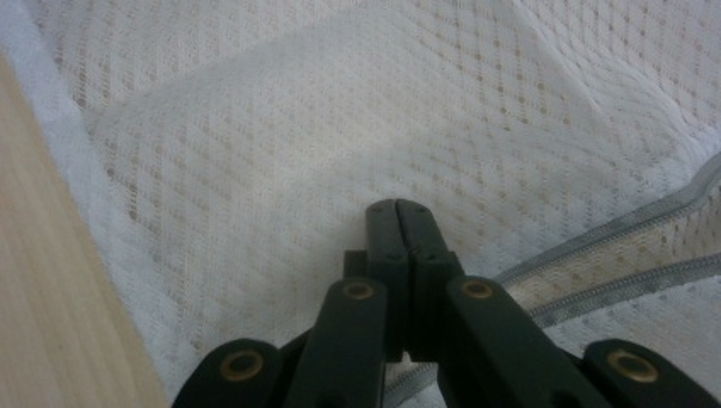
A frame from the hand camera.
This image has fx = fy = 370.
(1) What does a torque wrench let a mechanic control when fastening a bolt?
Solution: How tightly the bolt is turned.
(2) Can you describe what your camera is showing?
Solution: My black gripper is above a white mesh fabric item with a partly open grey zipper, lying on a light wood-look surface.
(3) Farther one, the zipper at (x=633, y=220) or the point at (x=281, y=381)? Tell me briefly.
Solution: the zipper at (x=633, y=220)
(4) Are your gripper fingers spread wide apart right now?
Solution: No, my gripper fingers are closed together.
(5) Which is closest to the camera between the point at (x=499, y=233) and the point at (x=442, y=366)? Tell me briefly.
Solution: The point at (x=442, y=366), by the look of it.
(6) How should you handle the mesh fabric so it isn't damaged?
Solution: Grip gently and avoid snagging the mesh.
